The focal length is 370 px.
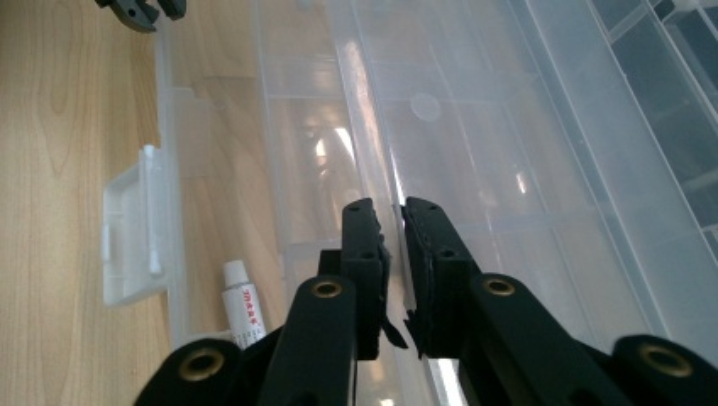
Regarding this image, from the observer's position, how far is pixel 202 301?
24.3 cm

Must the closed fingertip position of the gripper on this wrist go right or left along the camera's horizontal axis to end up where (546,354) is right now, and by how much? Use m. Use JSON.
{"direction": "right", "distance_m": 0.019}

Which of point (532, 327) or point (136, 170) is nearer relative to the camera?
point (532, 327)

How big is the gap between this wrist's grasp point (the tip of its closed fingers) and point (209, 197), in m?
0.198

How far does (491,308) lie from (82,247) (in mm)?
260

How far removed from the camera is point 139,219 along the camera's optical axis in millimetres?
191

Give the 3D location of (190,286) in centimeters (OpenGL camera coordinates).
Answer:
(-11.2, -5.6, -24.5)

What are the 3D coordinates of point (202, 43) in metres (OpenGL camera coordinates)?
(-0.136, 0.140, -0.319)

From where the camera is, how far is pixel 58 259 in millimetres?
226

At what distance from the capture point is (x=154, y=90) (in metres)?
0.289

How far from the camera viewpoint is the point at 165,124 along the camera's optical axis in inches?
7.04

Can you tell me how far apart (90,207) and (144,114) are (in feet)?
0.265

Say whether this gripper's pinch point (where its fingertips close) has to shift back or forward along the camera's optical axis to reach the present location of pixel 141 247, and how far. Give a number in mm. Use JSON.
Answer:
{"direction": "forward", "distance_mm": 73}

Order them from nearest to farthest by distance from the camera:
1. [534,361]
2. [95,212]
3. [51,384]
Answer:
[534,361], [51,384], [95,212]

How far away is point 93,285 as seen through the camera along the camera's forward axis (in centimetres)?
22.7

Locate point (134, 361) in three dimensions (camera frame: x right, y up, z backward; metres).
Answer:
(-0.134, -0.095, -0.219)

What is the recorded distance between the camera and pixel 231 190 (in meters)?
0.278

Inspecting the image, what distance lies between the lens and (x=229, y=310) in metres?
0.230

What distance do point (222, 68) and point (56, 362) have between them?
0.240 meters

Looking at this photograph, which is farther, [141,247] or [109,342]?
[109,342]

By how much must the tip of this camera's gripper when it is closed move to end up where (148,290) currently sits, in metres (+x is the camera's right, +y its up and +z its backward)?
(-0.105, -0.034, -0.056)

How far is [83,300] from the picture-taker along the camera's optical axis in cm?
22.2

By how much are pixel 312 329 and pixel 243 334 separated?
187mm

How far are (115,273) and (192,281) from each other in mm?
61

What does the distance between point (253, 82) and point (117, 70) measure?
0.102 meters

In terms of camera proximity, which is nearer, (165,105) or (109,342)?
(165,105)

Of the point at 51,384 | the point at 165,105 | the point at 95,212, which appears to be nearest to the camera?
the point at 165,105
